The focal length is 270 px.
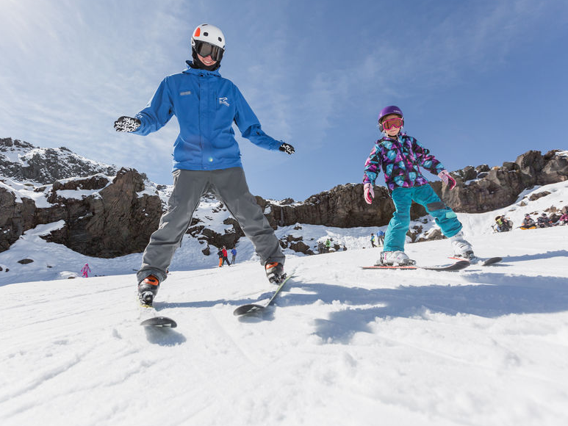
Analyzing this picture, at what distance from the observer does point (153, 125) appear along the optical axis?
2425 mm

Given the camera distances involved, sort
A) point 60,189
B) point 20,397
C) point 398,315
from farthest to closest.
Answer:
point 60,189 → point 398,315 → point 20,397

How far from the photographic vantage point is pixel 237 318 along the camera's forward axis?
4.96ft

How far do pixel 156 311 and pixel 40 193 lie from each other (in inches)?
1166

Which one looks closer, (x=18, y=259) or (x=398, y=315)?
(x=398, y=315)

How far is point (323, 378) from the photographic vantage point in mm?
816

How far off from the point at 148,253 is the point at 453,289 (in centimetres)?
210

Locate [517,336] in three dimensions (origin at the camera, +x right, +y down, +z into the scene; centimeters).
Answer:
(80, 43, 101)

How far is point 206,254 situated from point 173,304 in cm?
2614

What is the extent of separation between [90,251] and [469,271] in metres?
28.2

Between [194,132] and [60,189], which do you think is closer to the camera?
[194,132]

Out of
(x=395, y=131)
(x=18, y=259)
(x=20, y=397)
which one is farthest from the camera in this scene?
(x=18, y=259)

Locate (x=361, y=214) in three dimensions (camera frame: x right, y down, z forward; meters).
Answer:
(10.16, 0.21, 37.00)

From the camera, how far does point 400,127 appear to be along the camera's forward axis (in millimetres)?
3527

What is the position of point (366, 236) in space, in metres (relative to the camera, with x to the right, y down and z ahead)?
(9.93, 2.89, 34.29)

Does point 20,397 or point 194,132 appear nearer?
point 20,397

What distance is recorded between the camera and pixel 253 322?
1.42m

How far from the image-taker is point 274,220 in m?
35.5

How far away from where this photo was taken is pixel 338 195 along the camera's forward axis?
37.6 m

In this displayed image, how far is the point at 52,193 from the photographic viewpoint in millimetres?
22832

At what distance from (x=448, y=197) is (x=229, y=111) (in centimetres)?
4194

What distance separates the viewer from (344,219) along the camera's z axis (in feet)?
122
